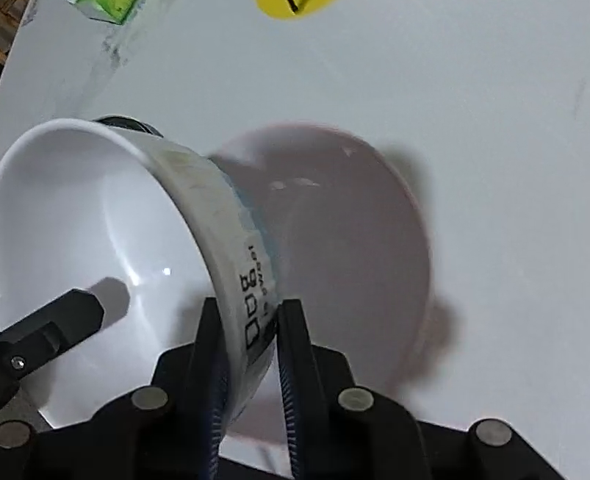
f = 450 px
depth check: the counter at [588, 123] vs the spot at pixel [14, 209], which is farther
the counter at [588, 123]

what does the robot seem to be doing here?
moving a bowl over a plate

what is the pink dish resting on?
the white tabletop

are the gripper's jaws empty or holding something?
holding something

